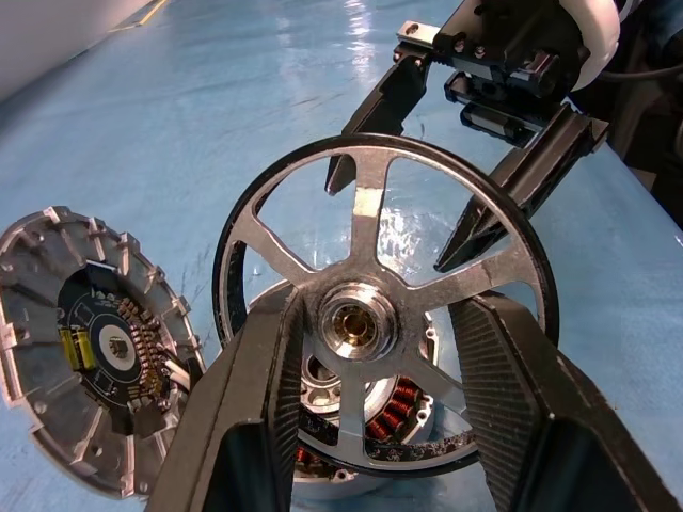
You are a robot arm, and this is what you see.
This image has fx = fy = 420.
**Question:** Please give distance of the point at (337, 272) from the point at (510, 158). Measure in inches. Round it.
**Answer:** 3 inches

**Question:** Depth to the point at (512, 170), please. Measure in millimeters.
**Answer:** 143 millimeters

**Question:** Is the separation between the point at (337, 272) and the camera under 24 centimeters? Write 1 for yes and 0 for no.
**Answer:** 1

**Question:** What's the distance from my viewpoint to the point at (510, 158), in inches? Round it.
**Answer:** 6 inches

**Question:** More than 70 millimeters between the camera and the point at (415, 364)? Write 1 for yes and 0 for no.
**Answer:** 1

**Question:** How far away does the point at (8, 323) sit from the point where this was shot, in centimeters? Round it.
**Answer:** 9 centimeters

